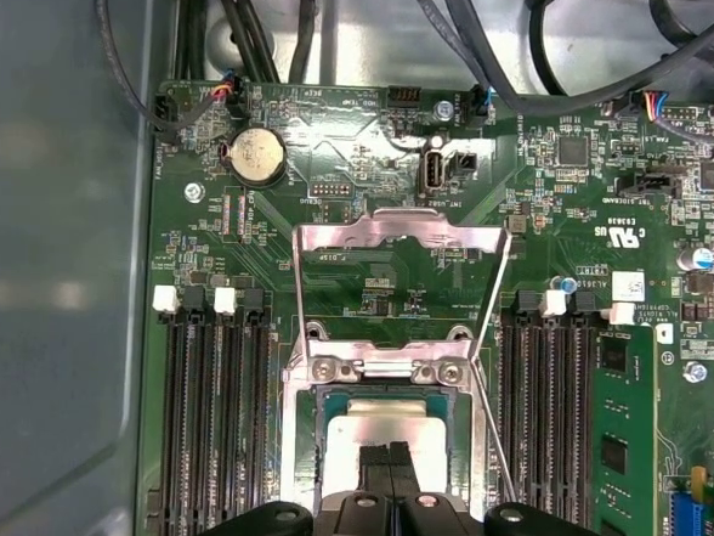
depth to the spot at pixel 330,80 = 7.9 in
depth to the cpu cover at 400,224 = 5.3 in
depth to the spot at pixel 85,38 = 5.4 in
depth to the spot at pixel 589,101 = 7.2 in
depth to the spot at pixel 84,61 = 5.4 in
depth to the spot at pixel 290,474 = 6.9 in
